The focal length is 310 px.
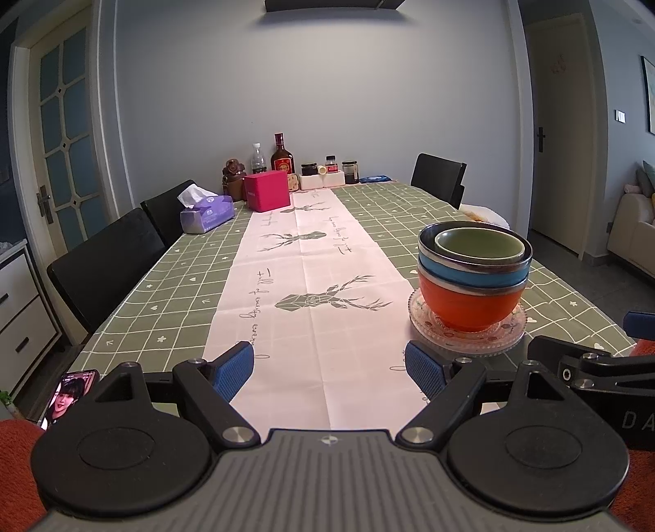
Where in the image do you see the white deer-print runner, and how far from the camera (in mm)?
[311,294], 474 mm

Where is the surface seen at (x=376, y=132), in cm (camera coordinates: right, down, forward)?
(22.4, -65.8, 131.5)

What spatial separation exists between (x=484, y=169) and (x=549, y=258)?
4.303 ft

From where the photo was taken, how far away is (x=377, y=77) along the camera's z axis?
3.938ft

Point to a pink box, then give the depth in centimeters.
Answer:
[267,196], 99.3 centimeters

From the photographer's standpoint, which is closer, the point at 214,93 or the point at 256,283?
the point at 256,283

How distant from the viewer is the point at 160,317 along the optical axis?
44.4cm

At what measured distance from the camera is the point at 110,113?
1074mm

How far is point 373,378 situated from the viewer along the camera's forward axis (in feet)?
0.994

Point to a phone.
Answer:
[67,395]

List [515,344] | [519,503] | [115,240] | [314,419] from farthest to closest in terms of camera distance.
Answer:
[115,240] → [515,344] → [314,419] → [519,503]

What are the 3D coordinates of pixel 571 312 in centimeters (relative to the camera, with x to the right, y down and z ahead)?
(35.7, 5.7, 34.2)

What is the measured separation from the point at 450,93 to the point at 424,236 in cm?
136.6

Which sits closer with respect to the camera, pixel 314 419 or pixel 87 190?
pixel 314 419

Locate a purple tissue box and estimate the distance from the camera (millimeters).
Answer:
(204, 213), 845 millimeters

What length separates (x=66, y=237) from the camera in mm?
1438

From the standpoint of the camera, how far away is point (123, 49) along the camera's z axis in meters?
0.942

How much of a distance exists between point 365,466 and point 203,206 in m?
0.917

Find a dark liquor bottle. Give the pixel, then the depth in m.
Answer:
[282, 157], 1.257 m

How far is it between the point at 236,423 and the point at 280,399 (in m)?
0.244

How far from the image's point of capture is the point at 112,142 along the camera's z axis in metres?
1.142

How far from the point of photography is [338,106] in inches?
48.95
